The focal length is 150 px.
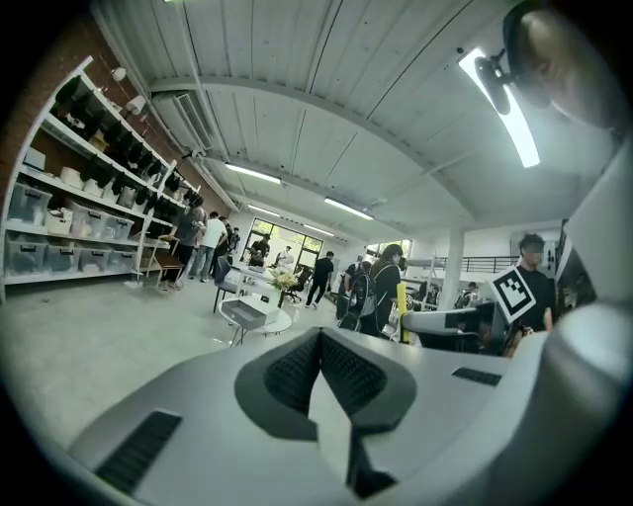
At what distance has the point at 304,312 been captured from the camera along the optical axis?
3.411 metres

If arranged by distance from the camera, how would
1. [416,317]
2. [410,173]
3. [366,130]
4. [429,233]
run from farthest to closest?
[429,233] > [410,173] > [366,130] > [416,317]

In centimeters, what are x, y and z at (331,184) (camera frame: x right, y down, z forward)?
(35.5, -148.1, 306.4)

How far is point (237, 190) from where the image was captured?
4465 millimetres

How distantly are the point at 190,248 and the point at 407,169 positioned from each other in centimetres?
382.2

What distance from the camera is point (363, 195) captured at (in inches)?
121.22

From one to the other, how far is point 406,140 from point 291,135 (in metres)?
1.691

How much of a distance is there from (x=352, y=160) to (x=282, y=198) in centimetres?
281.7

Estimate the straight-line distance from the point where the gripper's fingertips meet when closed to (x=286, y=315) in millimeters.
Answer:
1064

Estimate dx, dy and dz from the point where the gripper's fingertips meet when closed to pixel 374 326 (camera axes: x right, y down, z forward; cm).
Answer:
(60.8, 73.0, 129.4)

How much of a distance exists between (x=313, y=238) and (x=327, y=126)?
362.3 cm

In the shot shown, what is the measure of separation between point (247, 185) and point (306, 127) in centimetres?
305.8

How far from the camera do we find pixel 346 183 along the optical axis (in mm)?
2864

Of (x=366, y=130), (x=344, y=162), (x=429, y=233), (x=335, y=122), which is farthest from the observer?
(x=429, y=233)

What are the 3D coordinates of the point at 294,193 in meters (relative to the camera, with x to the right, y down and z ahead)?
(-0.589, -1.636, 3.937)

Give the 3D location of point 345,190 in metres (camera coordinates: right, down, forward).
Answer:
(0.668, -1.376, 3.125)

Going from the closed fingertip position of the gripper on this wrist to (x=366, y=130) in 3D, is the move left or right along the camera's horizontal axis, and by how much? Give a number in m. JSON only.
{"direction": "right", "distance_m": 0.572}

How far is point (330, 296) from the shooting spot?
556.6 cm

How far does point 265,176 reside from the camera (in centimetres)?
271.5

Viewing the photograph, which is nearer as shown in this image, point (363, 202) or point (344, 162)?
point (344, 162)

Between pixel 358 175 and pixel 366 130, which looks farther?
pixel 358 175

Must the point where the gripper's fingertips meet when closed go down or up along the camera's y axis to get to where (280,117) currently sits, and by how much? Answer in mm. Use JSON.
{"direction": "up", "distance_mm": 1977}

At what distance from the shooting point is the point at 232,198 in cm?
481.1

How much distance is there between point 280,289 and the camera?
1.048m

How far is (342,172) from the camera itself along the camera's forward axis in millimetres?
2577

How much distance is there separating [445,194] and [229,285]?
372.6 cm

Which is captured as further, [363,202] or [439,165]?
[363,202]
